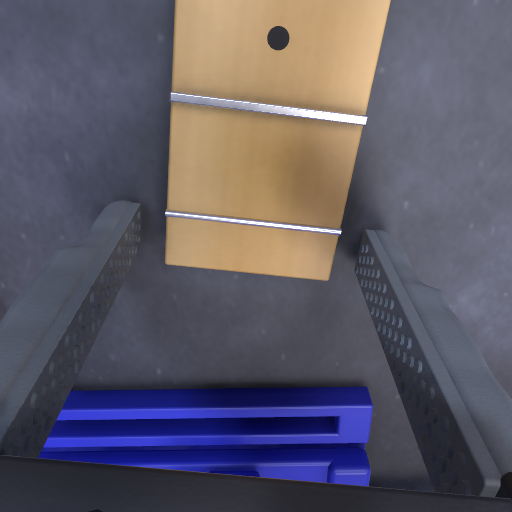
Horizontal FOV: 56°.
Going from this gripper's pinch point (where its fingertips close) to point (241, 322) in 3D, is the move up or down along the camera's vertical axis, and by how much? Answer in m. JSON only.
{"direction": "down", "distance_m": 0.033}

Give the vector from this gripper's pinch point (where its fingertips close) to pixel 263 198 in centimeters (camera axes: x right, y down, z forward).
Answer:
(0.4, -1.1, -1.9)

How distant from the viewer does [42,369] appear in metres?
0.088

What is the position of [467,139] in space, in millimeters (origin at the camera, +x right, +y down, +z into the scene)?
(69, -38, 158)

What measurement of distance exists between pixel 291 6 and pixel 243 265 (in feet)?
0.256

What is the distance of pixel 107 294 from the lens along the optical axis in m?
0.128

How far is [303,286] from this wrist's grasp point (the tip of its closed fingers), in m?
0.031

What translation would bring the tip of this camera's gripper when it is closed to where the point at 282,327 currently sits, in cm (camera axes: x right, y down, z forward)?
(1.2, 3.5, 2.4)

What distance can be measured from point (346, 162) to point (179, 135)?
0.165 feet

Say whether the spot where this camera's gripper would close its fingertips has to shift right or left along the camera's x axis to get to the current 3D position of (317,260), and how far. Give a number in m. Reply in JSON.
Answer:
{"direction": "right", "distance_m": 0.022}

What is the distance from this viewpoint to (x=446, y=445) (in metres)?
0.090

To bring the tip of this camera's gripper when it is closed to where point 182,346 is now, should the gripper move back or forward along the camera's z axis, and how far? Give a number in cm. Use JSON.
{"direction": "forward", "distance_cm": 2.8}

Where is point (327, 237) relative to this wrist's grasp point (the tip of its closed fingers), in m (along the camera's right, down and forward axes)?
(0.025, 0.000, -0.012)

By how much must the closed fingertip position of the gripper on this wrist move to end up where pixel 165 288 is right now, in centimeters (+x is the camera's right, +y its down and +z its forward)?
(-3.3, 1.9, 1.5)

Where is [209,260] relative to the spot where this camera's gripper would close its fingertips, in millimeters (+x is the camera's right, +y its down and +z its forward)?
(-14, 8, -9)

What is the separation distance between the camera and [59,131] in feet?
0.509

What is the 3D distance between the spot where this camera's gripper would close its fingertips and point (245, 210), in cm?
1.9

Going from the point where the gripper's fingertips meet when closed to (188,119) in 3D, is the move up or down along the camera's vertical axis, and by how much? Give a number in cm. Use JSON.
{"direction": "up", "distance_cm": 3.3}

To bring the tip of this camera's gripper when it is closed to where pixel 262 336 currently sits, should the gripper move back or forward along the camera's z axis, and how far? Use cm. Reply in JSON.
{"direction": "forward", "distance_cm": 2.6}

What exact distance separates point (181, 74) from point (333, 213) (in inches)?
2.41
